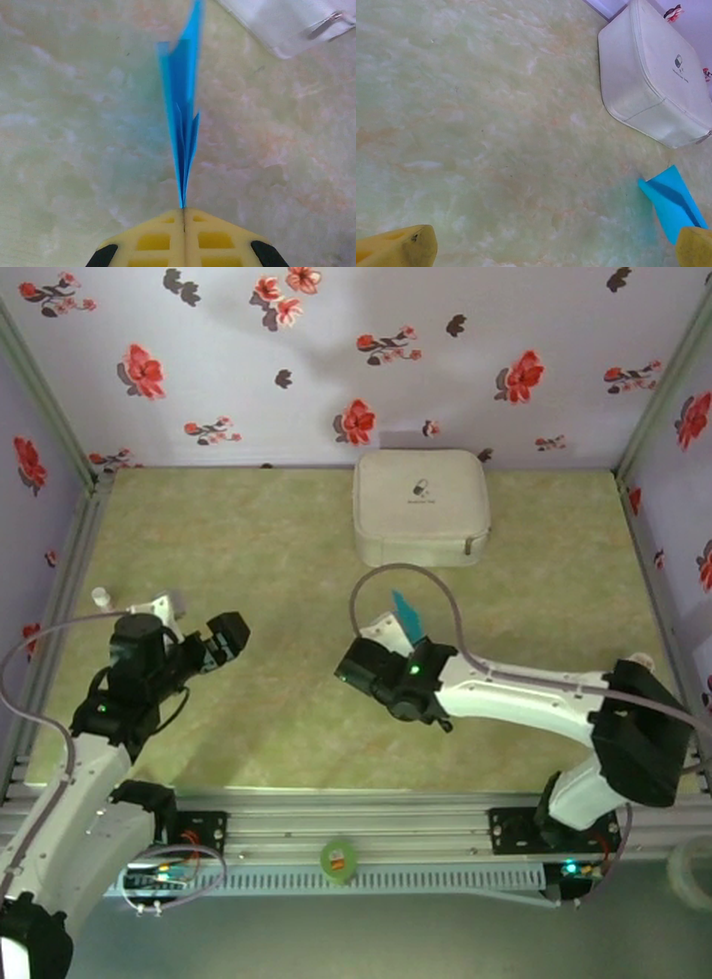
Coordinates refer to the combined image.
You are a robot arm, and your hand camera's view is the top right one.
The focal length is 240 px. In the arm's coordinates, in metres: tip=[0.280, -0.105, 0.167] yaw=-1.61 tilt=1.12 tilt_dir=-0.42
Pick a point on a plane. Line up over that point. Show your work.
Plane: at (672, 202)
Spot straight below the gripper: (445, 247)
Offset right in the image ≈ 0.278 m
Offset up in the image ≈ 0.072 m
Image right, in the arm's axes = (cos(yaw), sin(yaw)) = (cos(-1.61), sin(-1.61)) = (-0.039, -0.999)
Image up, in the arm's axes = (-sin(yaw), cos(yaw)) = (0.999, -0.039)
Move = offset right × image right + offset up × image up = 0.278 × (-0.039, -0.999) + 0.072 × (0.999, -0.039) = (0.061, -0.281) m
New position = tip + move = (0.280, -0.105) + (0.061, -0.281) = (0.341, -0.386) m
Length of the move = √(0.061² + (-0.281)²) = 0.288 m
Lined up before moving (within 0.02 m)? 0.288 ≥ 0.02, so no
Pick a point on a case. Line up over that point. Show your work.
Case: at (654, 67)
Spot straight below the gripper: (445, 247)
Offset right in the image ≈ 0.239 m
Offset up in the image ≈ 0.279 m
Image right, in the arm's axes = (cos(yaw), sin(yaw)) = (cos(-1.61), sin(-1.61)) = (-0.039, -0.999)
Image up, in the arm's axes = (-sin(yaw), cos(yaw)) = (0.999, -0.039)
Move = offset right × image right + offset up × image up = 0.239 × (-0.039, -0.999) + 0.279 × (0.999, -0.039) = (0.269, -0.250) m
New position = tip + move = (0.280, -0.105) + (0.269, -0.250) = (0.549, -0.355) m
Length of the move = √(0.269² + (-0.250)²) = 0.367 m
Lined up before moving (within 0.02 m)? 0.367 ≥ 0.02, so no
